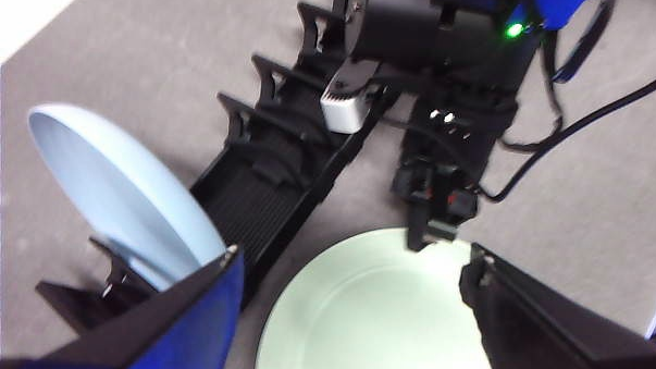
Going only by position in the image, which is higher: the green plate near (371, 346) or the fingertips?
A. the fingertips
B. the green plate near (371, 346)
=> A
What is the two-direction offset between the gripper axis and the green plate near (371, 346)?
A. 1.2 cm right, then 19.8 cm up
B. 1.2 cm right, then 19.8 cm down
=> B
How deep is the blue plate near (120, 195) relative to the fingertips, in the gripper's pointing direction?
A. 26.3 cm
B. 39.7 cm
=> A
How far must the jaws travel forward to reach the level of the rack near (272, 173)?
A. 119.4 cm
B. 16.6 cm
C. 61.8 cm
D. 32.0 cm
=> D
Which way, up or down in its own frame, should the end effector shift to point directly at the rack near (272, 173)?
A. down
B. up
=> A
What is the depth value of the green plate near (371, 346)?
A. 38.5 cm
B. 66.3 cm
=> A
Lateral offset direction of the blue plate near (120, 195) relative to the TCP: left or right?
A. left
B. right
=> A
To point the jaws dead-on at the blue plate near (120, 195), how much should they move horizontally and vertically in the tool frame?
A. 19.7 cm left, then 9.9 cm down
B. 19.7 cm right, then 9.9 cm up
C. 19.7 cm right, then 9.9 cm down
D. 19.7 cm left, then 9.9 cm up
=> A
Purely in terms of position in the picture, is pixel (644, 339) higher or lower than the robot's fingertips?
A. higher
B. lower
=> B
